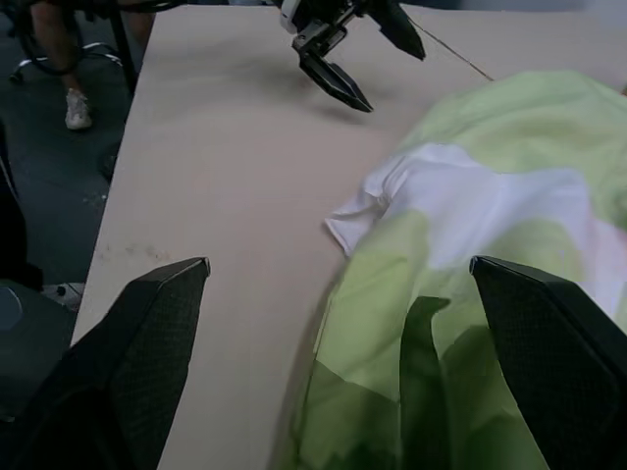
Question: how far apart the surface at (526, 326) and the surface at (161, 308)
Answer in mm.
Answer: 73

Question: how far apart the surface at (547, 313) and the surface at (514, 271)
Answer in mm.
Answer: 14

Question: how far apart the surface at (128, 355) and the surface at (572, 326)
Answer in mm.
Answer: 74

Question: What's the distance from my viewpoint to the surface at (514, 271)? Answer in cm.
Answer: 8.4

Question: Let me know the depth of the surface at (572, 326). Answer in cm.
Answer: 6.6

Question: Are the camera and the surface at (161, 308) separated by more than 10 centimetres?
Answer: Nope

